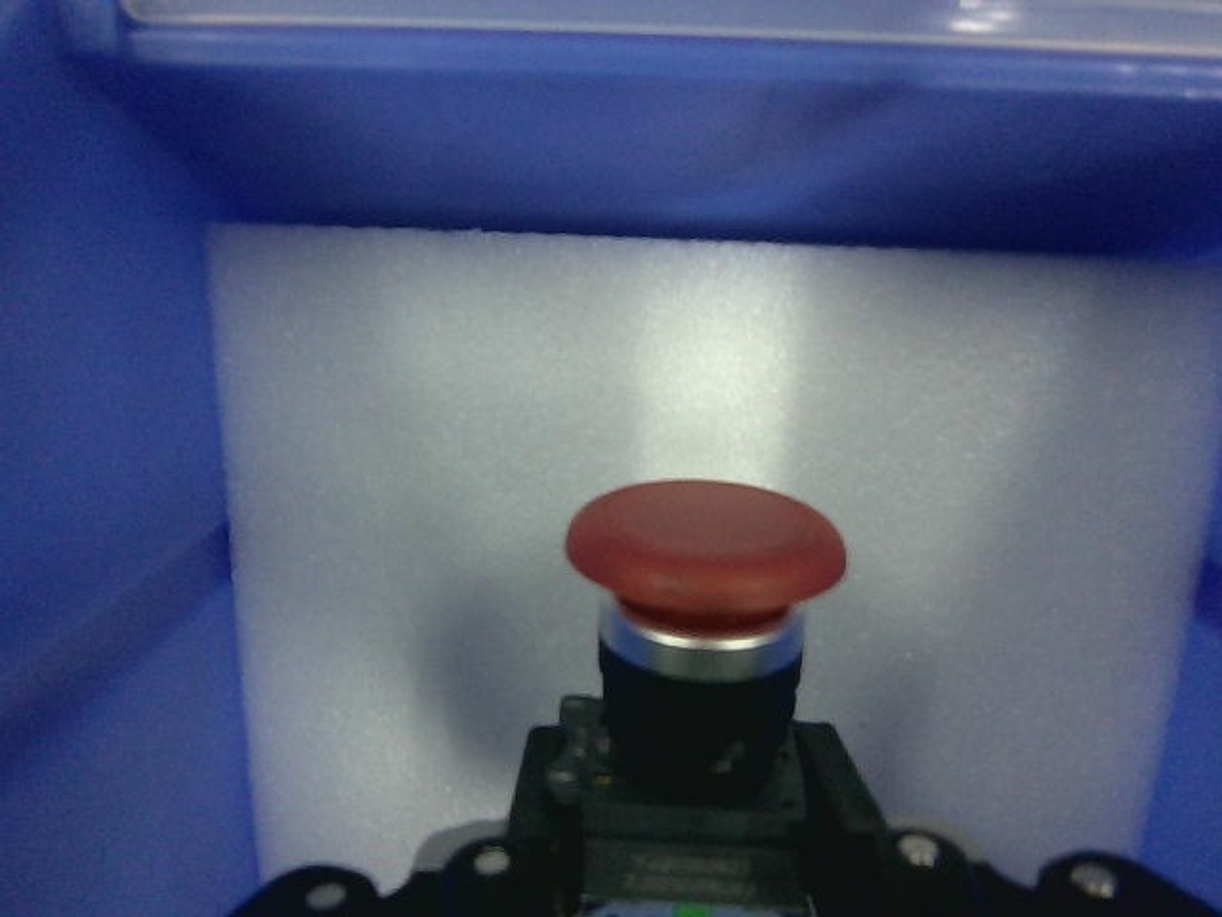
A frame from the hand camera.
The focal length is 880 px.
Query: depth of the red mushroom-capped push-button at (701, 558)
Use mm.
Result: 121 mm
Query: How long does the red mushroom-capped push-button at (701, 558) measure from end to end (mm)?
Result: 40 mm
